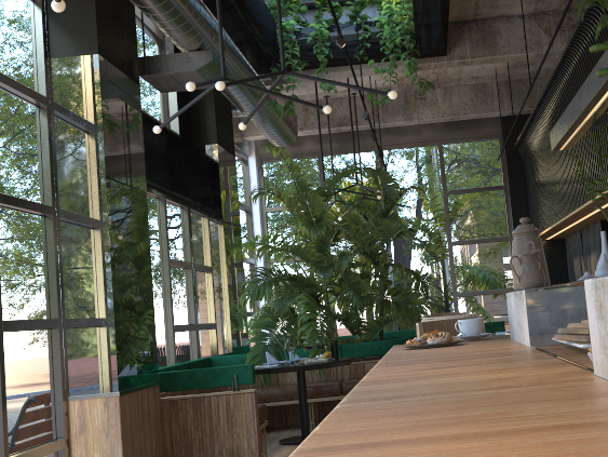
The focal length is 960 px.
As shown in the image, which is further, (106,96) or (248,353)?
(248,353)

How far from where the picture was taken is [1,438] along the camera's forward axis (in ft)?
20.0

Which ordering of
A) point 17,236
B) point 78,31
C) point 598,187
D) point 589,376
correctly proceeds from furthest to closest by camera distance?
point 598,187 → point 78,31 → point 17,236 → point 589,376

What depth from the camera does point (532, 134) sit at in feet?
42.5

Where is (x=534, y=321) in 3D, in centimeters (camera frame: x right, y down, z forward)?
(56, 23, 231)

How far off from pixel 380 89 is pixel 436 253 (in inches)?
110

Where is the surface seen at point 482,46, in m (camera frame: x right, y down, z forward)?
(2.07, -2.11, 10.96)

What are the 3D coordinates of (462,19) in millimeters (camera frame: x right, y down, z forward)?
(1842, -2428, 10991)

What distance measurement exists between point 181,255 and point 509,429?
10.1m

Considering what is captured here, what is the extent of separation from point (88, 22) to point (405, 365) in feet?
18.9

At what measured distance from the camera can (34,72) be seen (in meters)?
7.24

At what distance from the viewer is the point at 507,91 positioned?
14.2 meters

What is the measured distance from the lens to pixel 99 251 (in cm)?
720

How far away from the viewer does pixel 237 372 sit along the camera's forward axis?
8037mm

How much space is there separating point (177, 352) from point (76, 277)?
3377 mm

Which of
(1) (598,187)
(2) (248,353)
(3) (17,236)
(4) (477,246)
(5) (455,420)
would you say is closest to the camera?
(5) (455,420)

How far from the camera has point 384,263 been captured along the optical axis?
38.5 ft

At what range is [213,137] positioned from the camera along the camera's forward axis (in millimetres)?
11286

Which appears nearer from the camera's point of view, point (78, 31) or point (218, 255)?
point (78, 31)

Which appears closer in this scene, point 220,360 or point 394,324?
point 220,360

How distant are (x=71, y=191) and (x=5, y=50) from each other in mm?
1114

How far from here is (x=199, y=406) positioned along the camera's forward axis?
8.03 metres

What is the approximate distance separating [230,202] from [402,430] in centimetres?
1073
